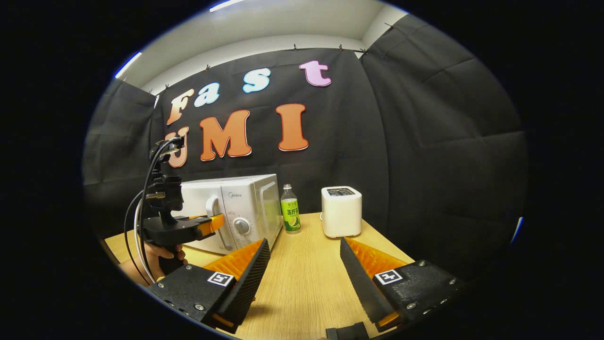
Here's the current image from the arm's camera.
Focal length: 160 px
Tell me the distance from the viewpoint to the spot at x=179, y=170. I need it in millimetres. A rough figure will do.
757
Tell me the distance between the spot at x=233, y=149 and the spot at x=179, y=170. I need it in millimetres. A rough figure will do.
471
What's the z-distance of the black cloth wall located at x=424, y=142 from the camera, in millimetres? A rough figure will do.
536
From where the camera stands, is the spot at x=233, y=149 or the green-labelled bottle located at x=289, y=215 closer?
green-labelled bottle located at x=289, y=215
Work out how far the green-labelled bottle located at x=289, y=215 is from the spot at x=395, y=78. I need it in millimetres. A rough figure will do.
1015
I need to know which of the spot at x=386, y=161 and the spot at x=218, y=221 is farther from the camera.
spot at x=386, y=161
